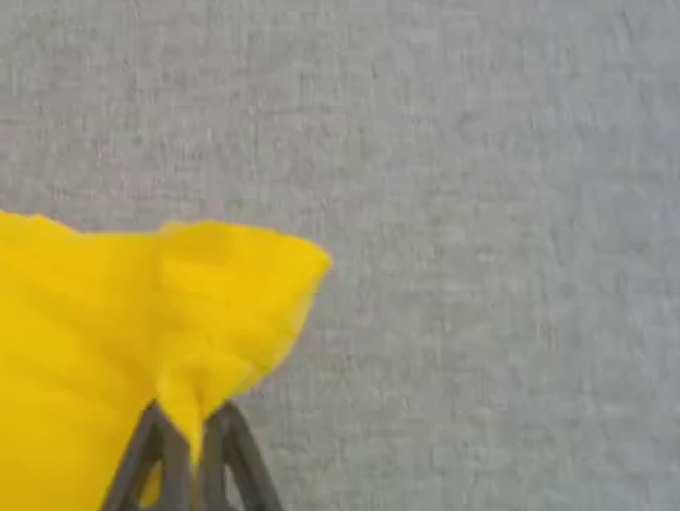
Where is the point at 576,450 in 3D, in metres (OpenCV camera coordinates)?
(0.049, 0.041, 0.160)

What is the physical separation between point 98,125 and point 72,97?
0.011 m

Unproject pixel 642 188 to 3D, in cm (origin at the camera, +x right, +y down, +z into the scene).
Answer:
(6.6, -1.4, 18.3)

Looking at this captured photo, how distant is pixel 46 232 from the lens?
0.151m

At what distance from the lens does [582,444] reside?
0.528ft

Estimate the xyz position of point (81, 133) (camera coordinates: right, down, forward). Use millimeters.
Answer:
(-63, -31, 172)

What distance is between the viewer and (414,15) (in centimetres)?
19.3

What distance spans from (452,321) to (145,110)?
8.8cm

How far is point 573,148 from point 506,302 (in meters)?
0.041

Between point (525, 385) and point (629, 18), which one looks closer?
point (525, 385)

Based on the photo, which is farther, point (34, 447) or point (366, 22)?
point (366, 22)

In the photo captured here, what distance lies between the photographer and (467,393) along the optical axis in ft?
0.528

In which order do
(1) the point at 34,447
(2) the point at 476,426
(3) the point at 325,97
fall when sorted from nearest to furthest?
(1) the point at 34,447
(2) the point at 476,426
(3) the point at 325,97

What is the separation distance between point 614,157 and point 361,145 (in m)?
0.057

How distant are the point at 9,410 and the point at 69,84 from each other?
8.6 centimetres

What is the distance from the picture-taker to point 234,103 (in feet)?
0.587

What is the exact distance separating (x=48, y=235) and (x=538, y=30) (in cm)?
12.7

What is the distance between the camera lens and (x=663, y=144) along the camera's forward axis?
0.616 ft

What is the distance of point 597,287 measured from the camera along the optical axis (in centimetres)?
17.3

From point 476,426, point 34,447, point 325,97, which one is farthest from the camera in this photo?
point 325,97

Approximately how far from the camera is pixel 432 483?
15.4cm

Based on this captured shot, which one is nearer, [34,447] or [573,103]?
[34,447]

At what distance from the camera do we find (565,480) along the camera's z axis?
15.8 cm
